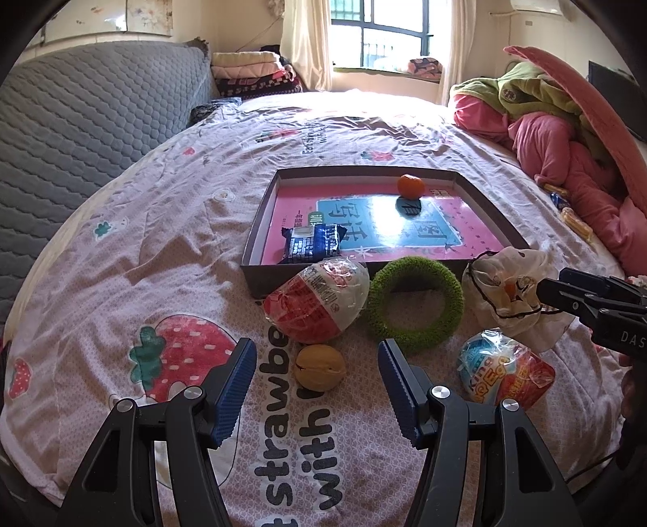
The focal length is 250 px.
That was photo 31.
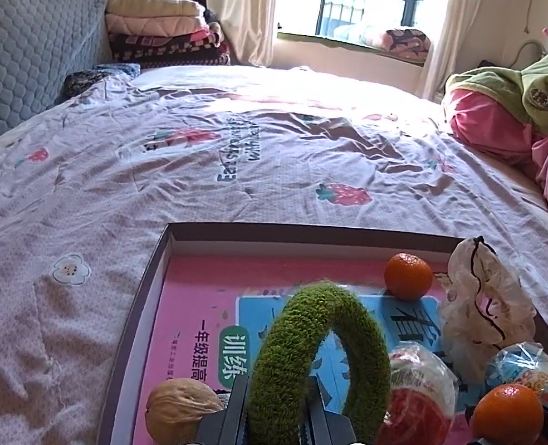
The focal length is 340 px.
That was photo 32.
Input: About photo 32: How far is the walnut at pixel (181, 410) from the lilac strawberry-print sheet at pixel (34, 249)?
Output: Best guess: 240 mm.
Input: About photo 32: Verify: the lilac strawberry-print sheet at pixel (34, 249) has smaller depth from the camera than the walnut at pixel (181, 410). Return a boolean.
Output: False
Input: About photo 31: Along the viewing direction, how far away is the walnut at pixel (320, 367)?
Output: I'd say 154 mm.
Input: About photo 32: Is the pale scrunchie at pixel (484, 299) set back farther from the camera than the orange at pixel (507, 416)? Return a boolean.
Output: True
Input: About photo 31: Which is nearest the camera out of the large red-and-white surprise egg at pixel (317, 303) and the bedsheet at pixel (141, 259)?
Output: Closer: the large red-and-white surprise egg
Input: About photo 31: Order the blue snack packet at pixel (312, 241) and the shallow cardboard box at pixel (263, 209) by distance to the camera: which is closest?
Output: The blue snack packet is nearer the lens.
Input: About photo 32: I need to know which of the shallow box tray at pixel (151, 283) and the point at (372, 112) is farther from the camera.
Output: It would be the point at (372, 112).
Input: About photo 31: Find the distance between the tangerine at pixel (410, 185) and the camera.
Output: Approximately 322 mm.
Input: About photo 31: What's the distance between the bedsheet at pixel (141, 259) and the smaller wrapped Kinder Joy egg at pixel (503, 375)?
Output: 383 mm or so.
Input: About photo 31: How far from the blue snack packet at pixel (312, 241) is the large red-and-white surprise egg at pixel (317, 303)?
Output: Just about 86 mm.
